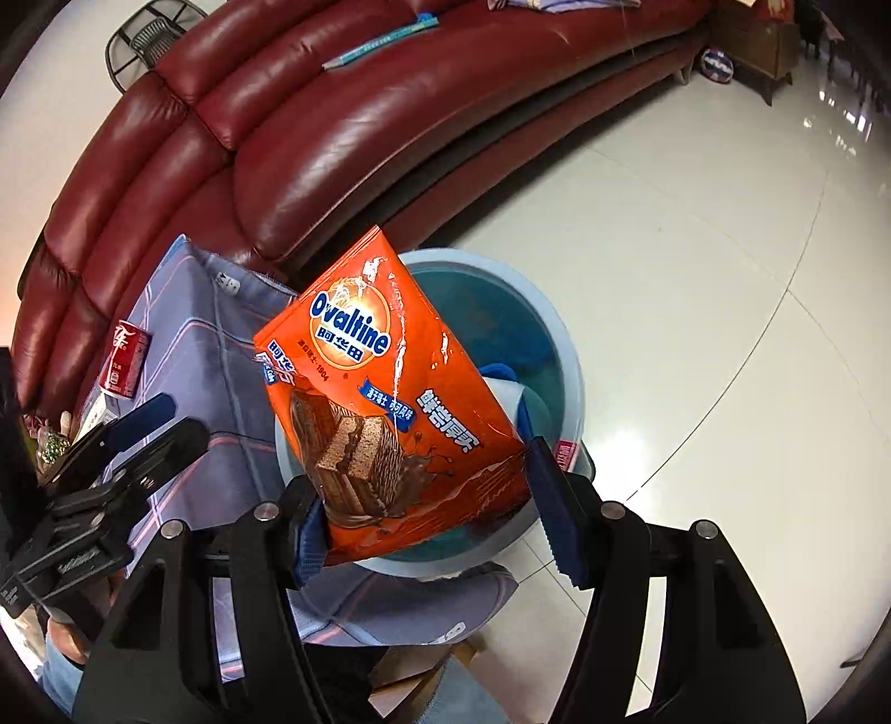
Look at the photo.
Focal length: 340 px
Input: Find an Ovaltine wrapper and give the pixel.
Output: (385, 390)
